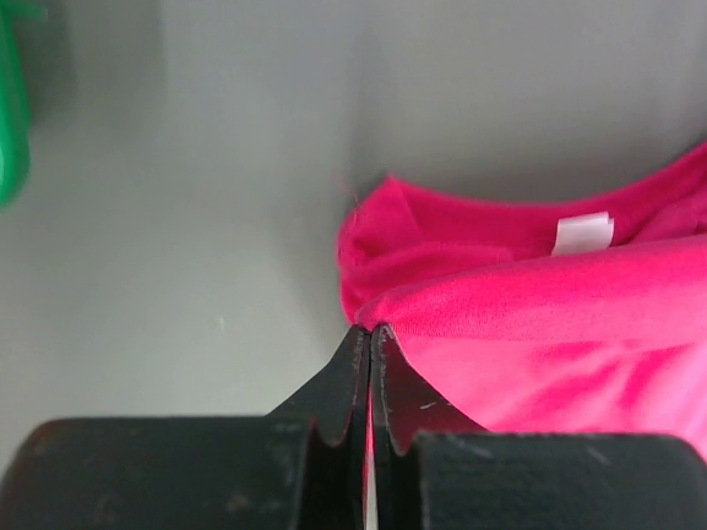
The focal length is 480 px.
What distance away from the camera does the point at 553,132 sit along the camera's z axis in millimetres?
204

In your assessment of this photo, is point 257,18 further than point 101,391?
No

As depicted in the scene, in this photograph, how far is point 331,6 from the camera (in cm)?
16.7

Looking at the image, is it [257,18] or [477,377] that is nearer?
[257,18]

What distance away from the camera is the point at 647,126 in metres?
0.21

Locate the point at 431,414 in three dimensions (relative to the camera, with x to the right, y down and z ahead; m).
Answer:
(0.014, 0.026, 0.082)

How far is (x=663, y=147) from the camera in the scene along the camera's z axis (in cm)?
22.0

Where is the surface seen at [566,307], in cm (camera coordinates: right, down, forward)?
(6.8, 1.4, 15.0)

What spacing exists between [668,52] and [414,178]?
0.13 m

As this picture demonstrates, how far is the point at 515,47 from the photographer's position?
0.19m

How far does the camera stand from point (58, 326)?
0.18 m

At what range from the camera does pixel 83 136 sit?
0.16m

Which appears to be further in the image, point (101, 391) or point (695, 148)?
point (695, 148)

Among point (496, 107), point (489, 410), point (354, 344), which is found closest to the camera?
point (354, 344)

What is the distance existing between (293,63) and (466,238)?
0.10 m

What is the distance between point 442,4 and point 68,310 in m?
0.18

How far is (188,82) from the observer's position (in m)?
0.17

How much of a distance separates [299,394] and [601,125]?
18.8 cm

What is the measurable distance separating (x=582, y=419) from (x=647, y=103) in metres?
0.15

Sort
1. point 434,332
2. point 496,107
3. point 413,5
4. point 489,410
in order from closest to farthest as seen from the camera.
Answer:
point 434,332 → point 413,5 → point 496,107 → point 489,410

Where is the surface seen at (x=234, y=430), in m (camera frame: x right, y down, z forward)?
(-0.009, 0.012, 0.034)

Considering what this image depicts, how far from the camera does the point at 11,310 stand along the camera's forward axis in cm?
17.6

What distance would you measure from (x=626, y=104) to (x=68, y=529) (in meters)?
0.24
